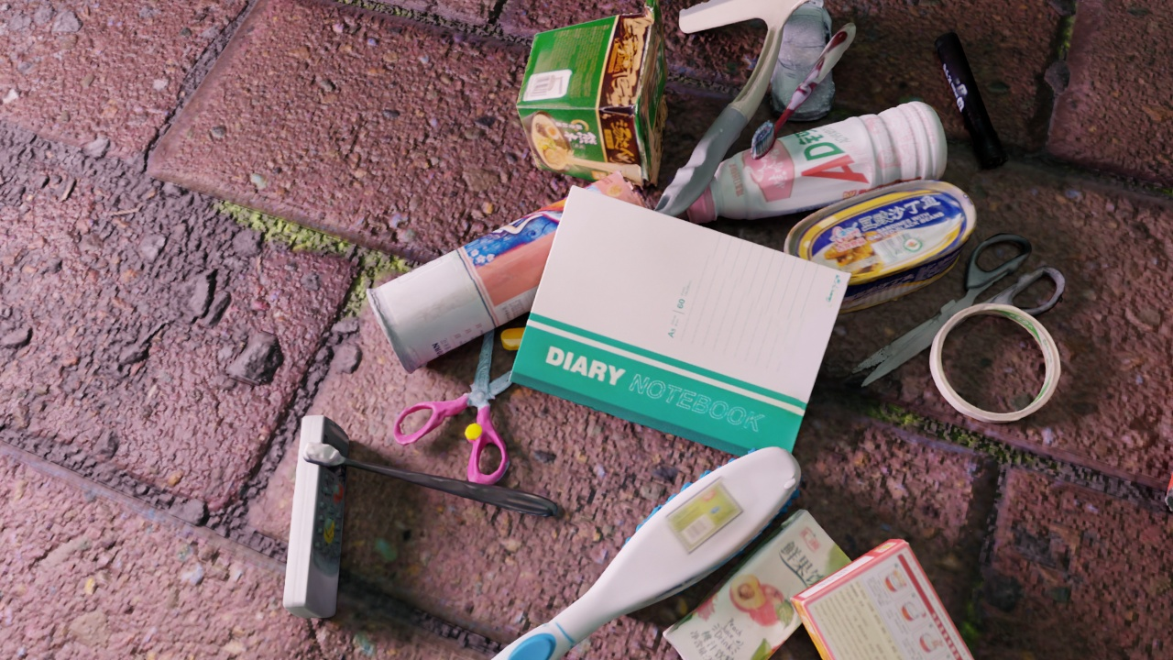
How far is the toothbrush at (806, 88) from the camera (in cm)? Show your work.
Opposite edges: (853, 23), (751, 156)
Physical size across the view: about 13.4 cm
Size in the image = sqrt((853 - 751)^2 + (156 - 23)^2) = 168 px
Focal length: about 840 px
Distance = focal length * physical size / size in the image = 840 * 13.4 / 168 = 67.0 cm
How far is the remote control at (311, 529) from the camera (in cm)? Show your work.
Opposite edges: (326, 417), (306, 617)
Physical size across the view: about 14.1 cm
Size in the image = sqrt((326 - 306)^2 + (617 - 417)^2) = 201 px
Distance = focal length * physical size / size in the image = 840 * 14.1 / 201 = 58.9 cm
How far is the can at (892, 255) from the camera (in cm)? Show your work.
Opposite edges: (787, 253), (966, 194)
Physical size across the view: about 14.3 cm
Size in the image = sqrt((966 - 787)^2 + (253 - 194)^2) = 188 px
Distance = focal length * physical size / size in the image = 840 * 14.3 / 188 = 63.9 cm
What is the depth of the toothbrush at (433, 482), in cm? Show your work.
Opposite edges: (304, 450), (560, 511)
Physical size across the view: about 18.3 cm
Size in the image = sqrt((560 - 304)^2 + (511 - 450)^2) = 263 px
Distance = focal length * physical size / size in the image = 840 * 18.3 / 263 = 58.4 cm
